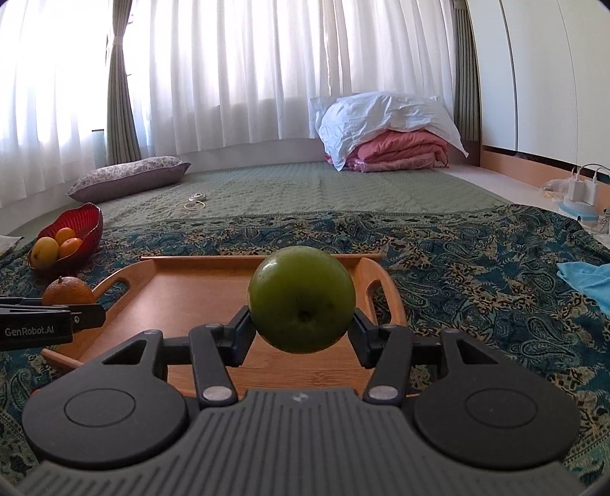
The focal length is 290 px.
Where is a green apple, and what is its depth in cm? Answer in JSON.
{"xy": [300, 298], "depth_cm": 11.0}
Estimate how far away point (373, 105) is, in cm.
127.9
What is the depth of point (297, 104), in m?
1.552
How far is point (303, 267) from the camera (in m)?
0.114
